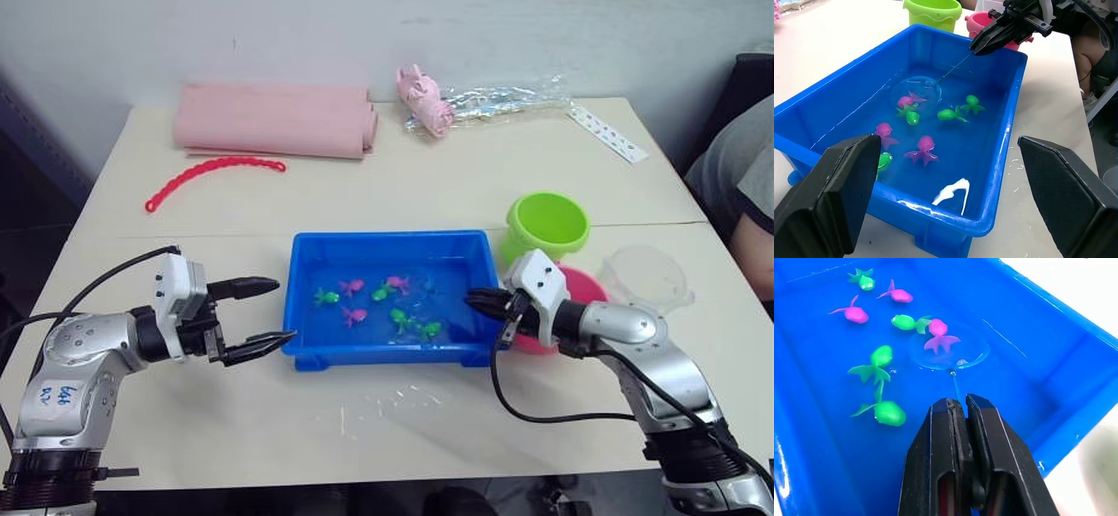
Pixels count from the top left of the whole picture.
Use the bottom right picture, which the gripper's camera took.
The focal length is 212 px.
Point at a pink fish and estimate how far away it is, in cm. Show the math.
Position in the image: (939, 333)
Endpoints: (928, 329), (949, 351)
Apparent span = √((949 − 928)² + (351 − 329)²) = 30 px
True span ≈ 2.9 cm
Depth = focal length × true span / apparent span = 212 × 2.9 / 30 = 20.5 cm
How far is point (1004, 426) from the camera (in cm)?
6.9
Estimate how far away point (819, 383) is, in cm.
16.9
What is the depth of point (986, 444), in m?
0.062
